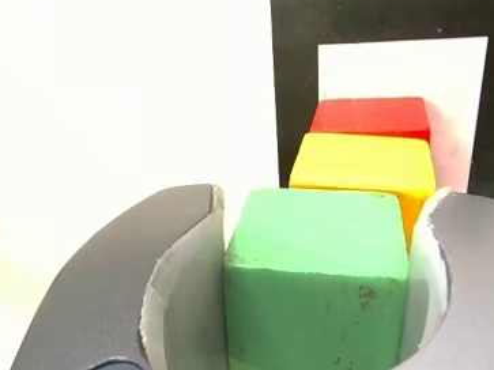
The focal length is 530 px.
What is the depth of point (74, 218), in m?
0.280
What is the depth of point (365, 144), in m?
0.172
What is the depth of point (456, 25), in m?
0.193
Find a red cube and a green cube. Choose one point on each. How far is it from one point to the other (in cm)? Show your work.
Red cube: at (399, 117), depth ≈ 18.9 cm
Green cube: at (315, 279), depth ≈ 10.5 cm
Offset in the image plane ≈ 6.8 cm
Depth offset = 18.9 - 10.5 = 8.4 cm
Total distance = √(offset in the image plane² + depth offset²) = √(6.8² + 8.4²) = 10.8 cm
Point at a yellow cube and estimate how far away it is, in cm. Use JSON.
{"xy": [369, 163], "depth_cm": 15.9}
